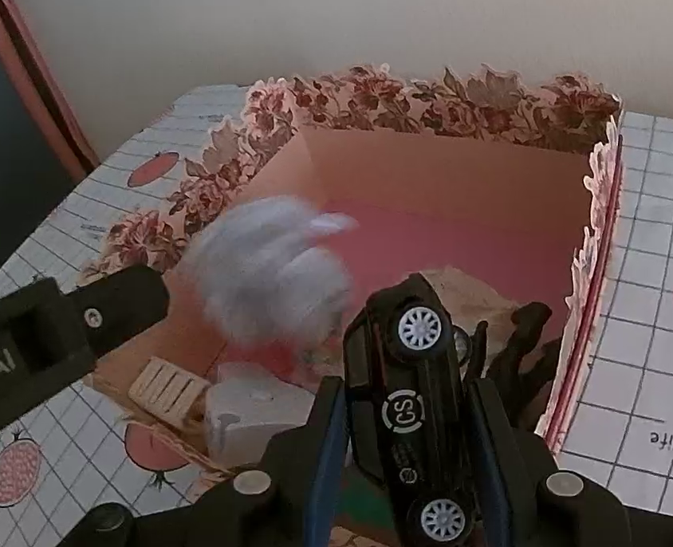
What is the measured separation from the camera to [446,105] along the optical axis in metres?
0.281

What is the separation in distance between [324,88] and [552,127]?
0.154 m

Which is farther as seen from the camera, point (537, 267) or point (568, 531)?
point (537, 267)

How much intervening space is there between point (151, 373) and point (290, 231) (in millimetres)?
125

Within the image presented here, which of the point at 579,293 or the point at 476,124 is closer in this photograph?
the point at 579,293

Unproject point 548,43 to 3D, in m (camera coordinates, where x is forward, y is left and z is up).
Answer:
(0.437, -0.214, 0.240)

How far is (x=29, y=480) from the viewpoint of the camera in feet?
0.995

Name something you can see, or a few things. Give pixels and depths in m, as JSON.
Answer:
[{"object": "box", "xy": [458, 115], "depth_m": 0.282}]

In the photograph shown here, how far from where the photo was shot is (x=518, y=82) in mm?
243

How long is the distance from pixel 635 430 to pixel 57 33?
4.448 feet

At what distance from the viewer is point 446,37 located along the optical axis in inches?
19.78

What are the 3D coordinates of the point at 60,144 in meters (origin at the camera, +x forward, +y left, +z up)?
(1.353, 0.890, 0.393)

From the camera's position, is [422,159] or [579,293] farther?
[422,159]

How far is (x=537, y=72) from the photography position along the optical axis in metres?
0.469

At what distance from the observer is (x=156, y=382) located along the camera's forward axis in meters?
0.266

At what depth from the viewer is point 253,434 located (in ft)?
0.650

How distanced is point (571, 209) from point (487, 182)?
0.187 feet

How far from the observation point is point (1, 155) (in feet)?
4.013
